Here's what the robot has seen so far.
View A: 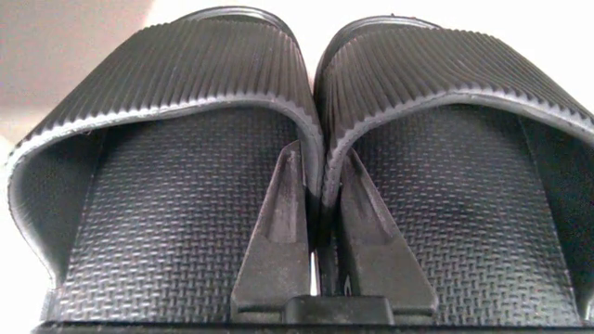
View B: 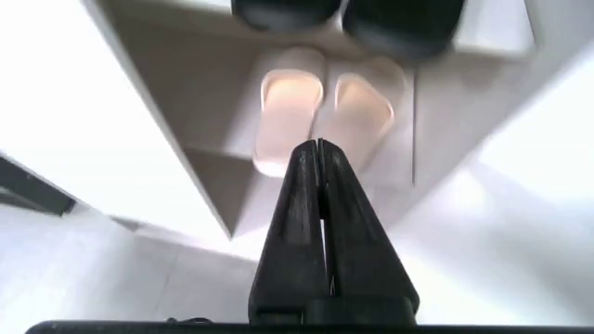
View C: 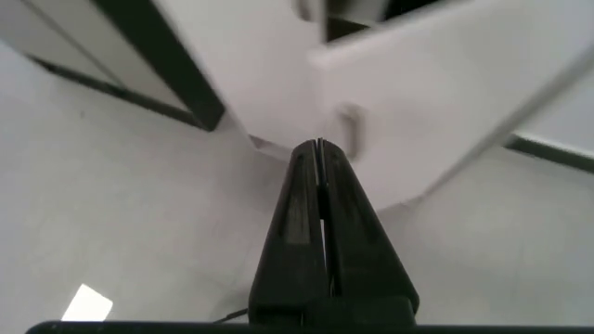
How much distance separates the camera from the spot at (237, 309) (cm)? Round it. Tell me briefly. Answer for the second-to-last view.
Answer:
68 centimeters or so.
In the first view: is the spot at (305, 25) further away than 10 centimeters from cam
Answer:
Yep
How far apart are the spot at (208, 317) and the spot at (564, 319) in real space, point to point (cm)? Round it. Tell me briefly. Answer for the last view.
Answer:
Around 99 centimeters.
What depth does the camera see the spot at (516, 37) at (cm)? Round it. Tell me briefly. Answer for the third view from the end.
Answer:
The camera is 35 centimeters from the spot at (516, 37).
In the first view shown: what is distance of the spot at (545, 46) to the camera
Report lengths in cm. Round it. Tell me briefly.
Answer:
Maybe 36 centimeters.
